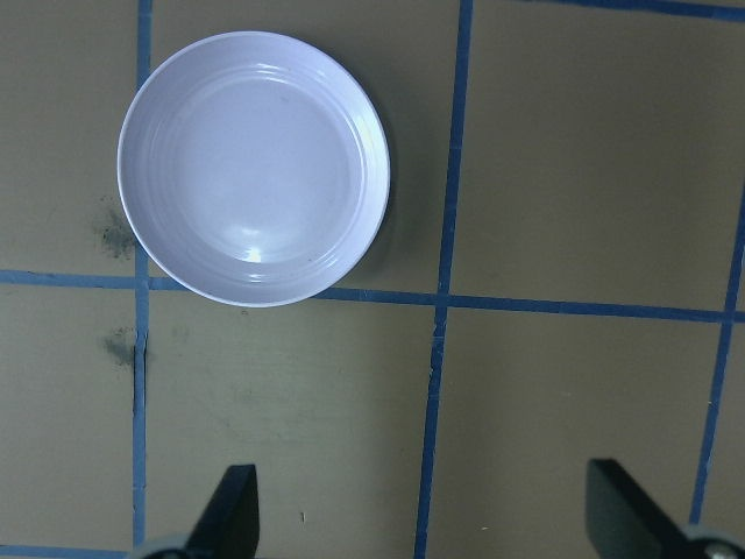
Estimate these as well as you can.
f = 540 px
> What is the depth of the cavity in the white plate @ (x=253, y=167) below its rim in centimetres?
2.3cm.
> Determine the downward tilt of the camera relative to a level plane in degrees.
82°.
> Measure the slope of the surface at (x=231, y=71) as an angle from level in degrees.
28°.
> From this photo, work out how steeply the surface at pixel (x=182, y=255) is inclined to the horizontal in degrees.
42°.
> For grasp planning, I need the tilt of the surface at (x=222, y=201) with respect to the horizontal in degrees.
1°.
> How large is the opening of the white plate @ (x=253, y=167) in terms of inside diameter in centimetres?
19.0cm.
